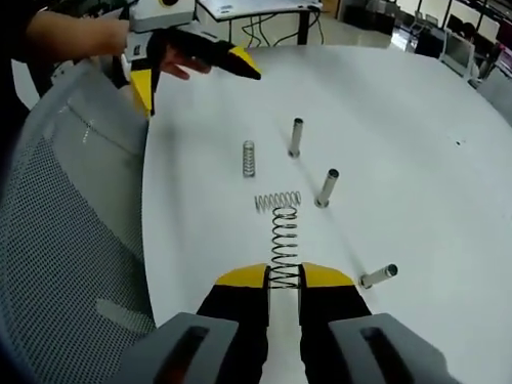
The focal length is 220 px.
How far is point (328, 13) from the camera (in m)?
3.925
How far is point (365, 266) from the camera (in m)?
0.205
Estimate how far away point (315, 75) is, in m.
0.459
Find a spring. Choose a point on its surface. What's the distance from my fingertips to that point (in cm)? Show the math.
Where the fingertips would meet: pixel (283, 270), depth ≈ 12.5 cm
Spring: pixel (281, 200), depth ≈ 25.3 cm
Forward = object depth − fingertip depth = 25.3 − 12.5 = 12.8 cm
Right of the fingertips ≈ 0.0 cm
Down from the fingertips ≈ -2.7 cm
Straight-line distance = √(forward² + right² + down²) = √(12.8² + 0.0² + (-2.7)²) = 13.1 cm
